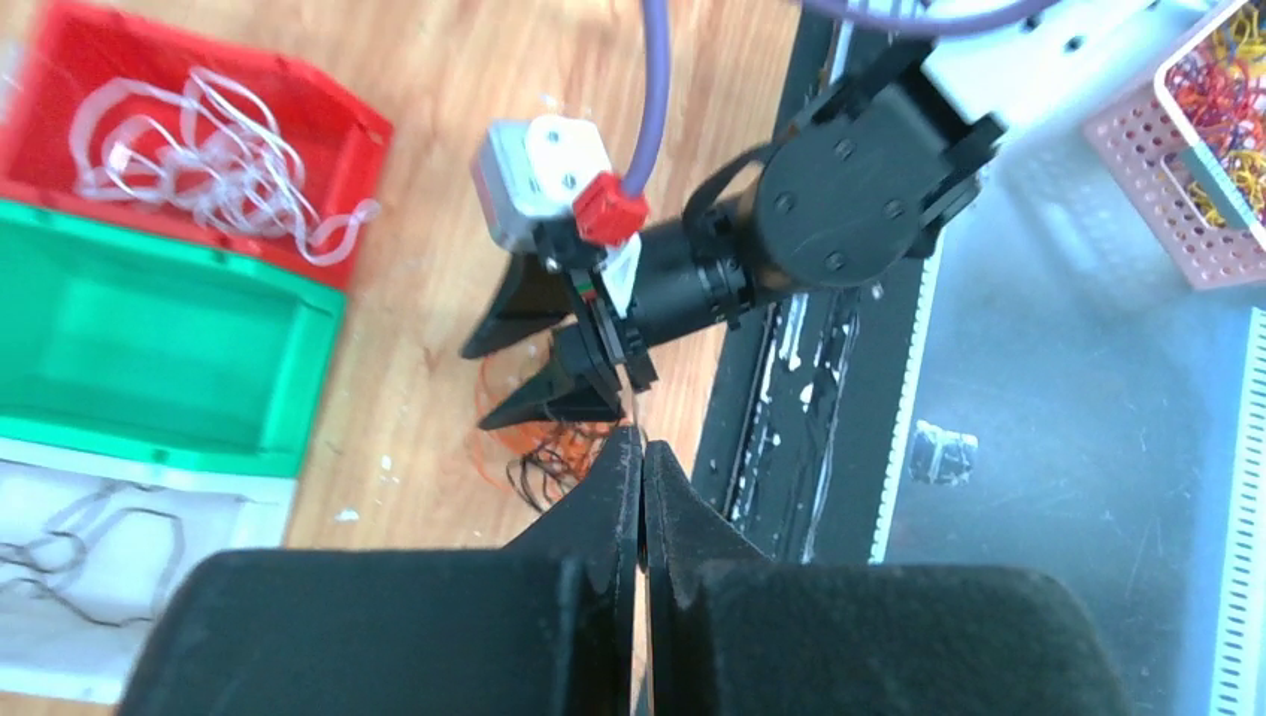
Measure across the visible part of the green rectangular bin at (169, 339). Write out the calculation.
Physical span ≈ 12.0 cm
Edges: (125, 459), (175, 242)
Span in pixels = √((175 - 125)² + (459 - 242)²) = 223 px
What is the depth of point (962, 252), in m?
0.55
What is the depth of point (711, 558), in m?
0.08
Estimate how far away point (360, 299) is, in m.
0.45
